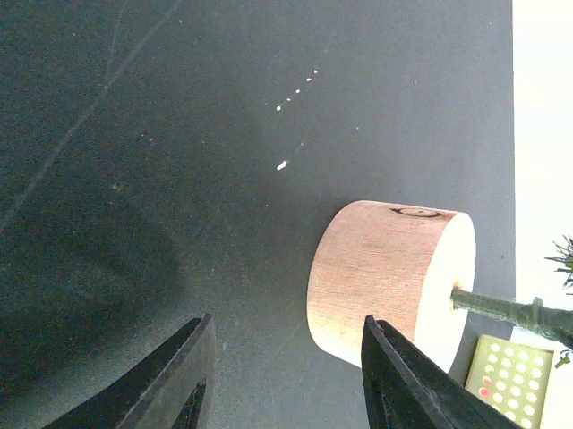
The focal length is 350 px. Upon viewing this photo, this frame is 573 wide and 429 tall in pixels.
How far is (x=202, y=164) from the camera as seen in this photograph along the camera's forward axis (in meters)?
0.11

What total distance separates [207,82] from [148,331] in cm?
7.4

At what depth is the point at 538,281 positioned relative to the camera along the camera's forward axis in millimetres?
740

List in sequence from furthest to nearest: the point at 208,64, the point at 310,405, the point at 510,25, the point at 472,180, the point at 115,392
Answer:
1. the point at 510,25
2. the point at 472,180
3. the point at 310,405
4. the point at 208,64
5. the point at 115,392

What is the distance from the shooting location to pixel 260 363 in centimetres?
13.8

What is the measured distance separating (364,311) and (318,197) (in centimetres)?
5.1

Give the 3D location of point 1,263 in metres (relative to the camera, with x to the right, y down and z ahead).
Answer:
(-0.059, 0.009, 0.071)

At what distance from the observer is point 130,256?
92 millimetres

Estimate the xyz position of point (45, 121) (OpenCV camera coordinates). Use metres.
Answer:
(-0.052, -0.021, 0.074)

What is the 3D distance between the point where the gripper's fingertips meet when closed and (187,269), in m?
0.04

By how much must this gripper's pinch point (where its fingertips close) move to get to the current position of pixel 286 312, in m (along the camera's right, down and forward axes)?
(-0.001, 0.006, 0.050)

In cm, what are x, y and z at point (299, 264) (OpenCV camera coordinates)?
(0.5, 2.0, 14.8)

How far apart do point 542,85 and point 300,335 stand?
0.50m

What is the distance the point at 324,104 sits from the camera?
147 millimetres

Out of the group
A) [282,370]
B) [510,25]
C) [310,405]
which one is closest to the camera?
[282,370]

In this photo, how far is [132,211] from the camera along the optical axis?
91mm

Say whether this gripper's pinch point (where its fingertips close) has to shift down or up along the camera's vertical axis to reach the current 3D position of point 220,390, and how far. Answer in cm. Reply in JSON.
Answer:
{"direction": "down", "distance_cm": 2.8}

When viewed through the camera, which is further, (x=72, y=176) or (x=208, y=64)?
(x=208, y=64)

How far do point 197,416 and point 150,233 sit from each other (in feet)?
0.15

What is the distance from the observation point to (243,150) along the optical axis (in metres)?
0.12

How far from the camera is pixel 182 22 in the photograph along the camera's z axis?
0.10m

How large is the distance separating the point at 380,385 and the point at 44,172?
87mm

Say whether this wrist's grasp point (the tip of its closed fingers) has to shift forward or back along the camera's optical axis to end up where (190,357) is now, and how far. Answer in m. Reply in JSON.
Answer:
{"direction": "back", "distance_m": 0.022}

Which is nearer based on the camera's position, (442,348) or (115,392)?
(115,392)

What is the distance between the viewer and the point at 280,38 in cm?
12.4

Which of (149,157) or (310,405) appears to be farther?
(310,405)

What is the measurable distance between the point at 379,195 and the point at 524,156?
0.47 m
